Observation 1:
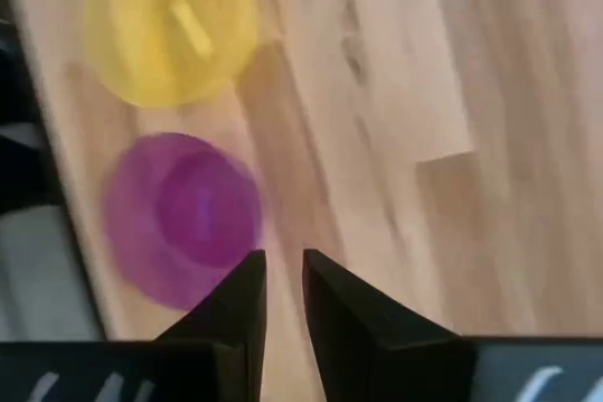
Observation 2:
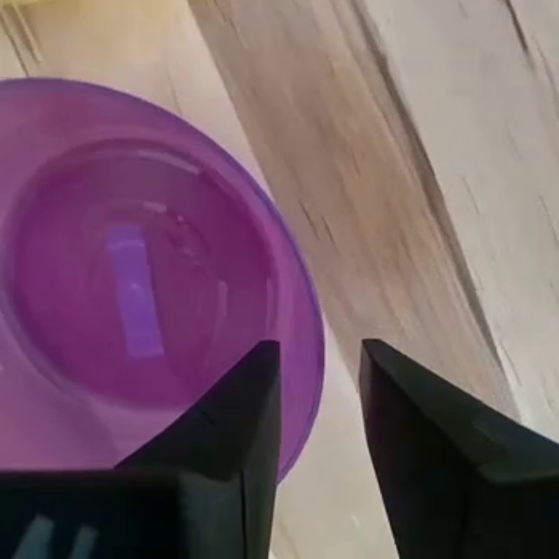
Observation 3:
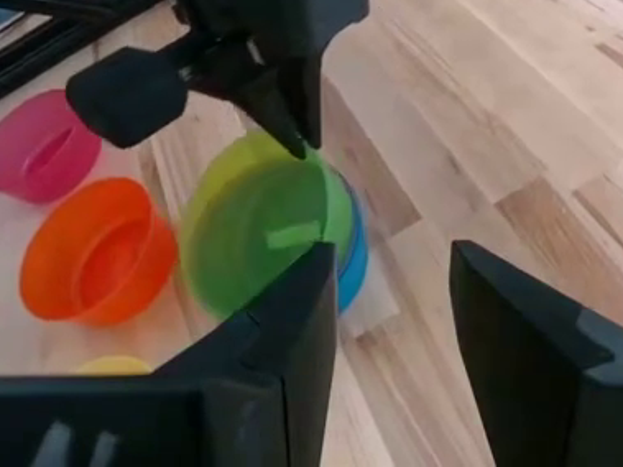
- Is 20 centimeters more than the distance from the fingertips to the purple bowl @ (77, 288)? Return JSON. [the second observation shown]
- {"result": true}
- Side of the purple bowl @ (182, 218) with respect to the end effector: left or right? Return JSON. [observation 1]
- {"result": "left"}
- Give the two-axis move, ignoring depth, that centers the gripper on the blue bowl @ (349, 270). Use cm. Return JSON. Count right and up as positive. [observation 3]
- {"right_cm": -1.0, "up_cm": -11.6}
